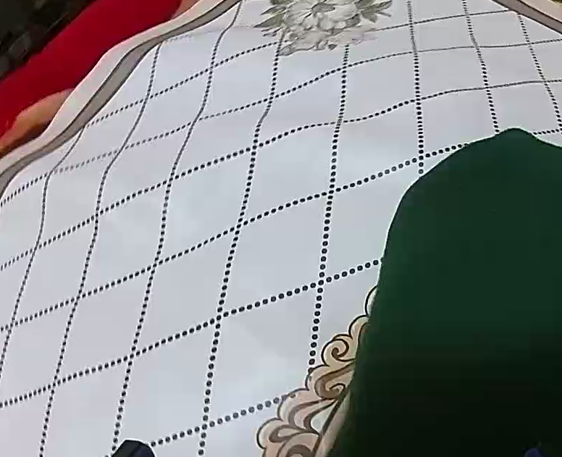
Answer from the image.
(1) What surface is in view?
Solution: A white patterned cloth
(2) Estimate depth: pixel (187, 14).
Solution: 41.8 cm
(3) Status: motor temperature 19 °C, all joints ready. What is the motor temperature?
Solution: The motor temperature is 19 °C.
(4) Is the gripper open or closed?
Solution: Can't tell; it's barely in view
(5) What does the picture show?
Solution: A white cloth with a grid of dotted lines and a floral print, with a dark green object in front of it and something red at the upper left.
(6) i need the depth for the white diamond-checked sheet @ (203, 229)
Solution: 28.0 cm
